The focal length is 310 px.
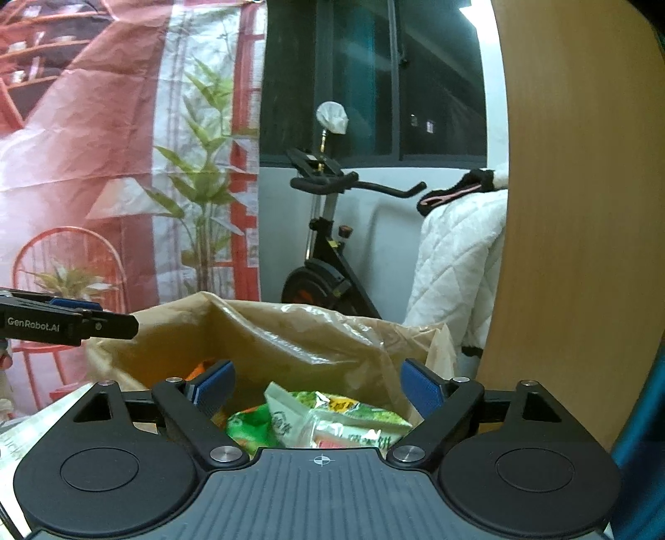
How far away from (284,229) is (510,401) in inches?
63.59

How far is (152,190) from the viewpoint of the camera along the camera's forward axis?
2.767ft

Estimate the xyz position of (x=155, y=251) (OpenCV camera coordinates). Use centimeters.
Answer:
(-54.9, -12.4, 90.3)

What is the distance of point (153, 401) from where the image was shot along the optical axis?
0.076 metres

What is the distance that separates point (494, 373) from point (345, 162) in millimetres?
1448

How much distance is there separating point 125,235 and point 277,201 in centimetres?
88.8

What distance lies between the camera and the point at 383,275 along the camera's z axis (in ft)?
4.769

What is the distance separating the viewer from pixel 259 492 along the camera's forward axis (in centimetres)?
4.6

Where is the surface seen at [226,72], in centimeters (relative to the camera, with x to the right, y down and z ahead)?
(-34.7, -78.1, 86.9)

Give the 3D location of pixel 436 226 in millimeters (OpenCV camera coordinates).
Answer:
(292, -163, 751)

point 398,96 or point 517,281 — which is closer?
point 517,281

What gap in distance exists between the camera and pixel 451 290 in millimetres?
646

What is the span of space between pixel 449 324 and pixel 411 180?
0.789 metres

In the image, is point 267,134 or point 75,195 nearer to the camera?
point 75,195

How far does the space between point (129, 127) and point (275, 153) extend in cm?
97.5

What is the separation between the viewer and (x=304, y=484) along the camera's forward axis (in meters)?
0.049

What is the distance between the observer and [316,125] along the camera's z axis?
5.514 feet

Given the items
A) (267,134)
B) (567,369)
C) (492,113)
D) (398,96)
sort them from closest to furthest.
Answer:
(567,369) < (492,113) < (398,96) < (267,134)

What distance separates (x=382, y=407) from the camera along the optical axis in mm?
307

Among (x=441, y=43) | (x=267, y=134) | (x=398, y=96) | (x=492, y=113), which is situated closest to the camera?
(x=492, y=113)

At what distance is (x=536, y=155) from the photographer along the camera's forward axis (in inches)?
14.01

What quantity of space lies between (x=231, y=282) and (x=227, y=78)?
765 mm

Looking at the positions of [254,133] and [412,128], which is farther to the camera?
[412,128]
